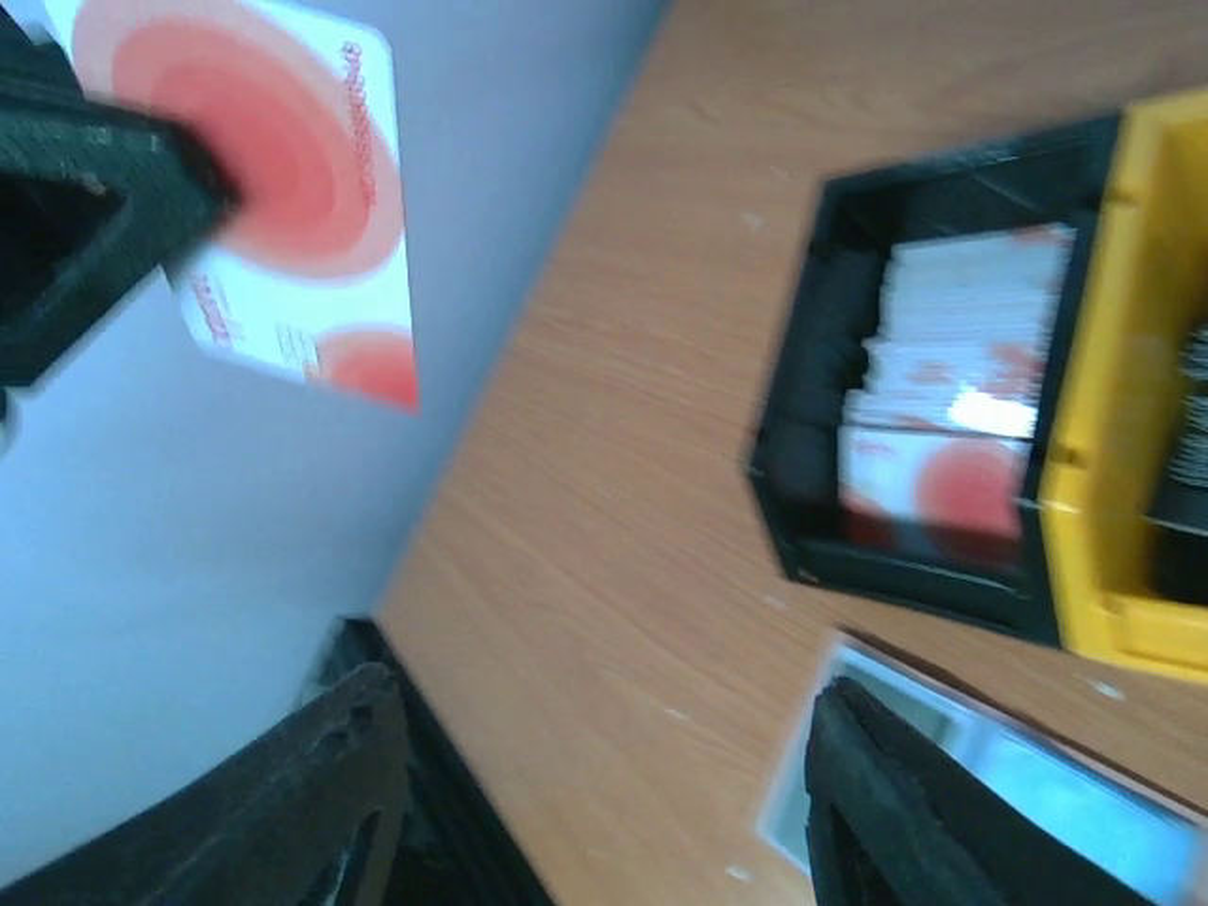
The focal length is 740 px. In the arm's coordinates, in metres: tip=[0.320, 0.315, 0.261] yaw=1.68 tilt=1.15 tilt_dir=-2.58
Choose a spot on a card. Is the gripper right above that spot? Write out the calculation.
Card: pixel (295, 293)
Where the gripper would land: (1130, 778)
Offset right in the picture ≈ -0.053 m
Offset up in the picture ≈ 0.078 m
Picture right, in the arm's axes = (cos(yaw), sin(yaw)) = (cos(1.68), sin(1.68)) = (-0.109, 0.994)
Picture up, in the arm's axes = (-sin(yaw), cos(yaw)) = (-0.994, -0.109)
Move = offset right × picture right + offset up × picture up = -0.053 × (-0.109, 0.994) + 0.078 × (-0.994, -0.109) = (-0.072, -0.061) m
Target = tip + move = (0.320, 0.315) + (-0.072, -0.061) = (0.248, 0.254) m
Length of the move = √((-0.072)² + (-0.061)²) = 0.094 m
Lined up (within 0.02 m)? 0.094 ≥ 0.02, so no
